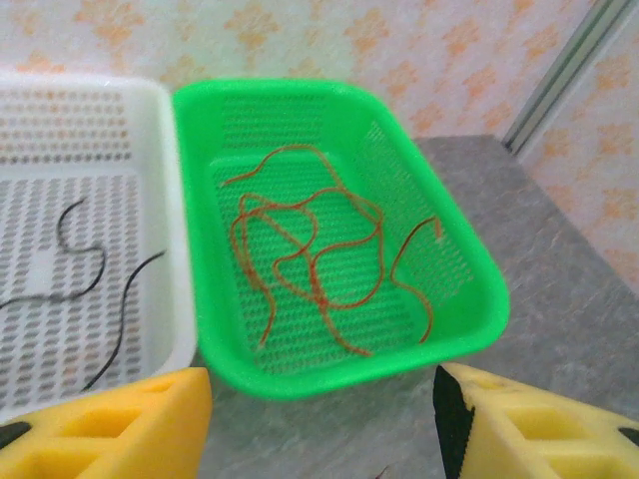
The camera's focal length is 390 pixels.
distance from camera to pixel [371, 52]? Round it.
50 centimeters.
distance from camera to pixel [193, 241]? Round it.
31 centimeters.
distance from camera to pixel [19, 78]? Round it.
39 centimeters.
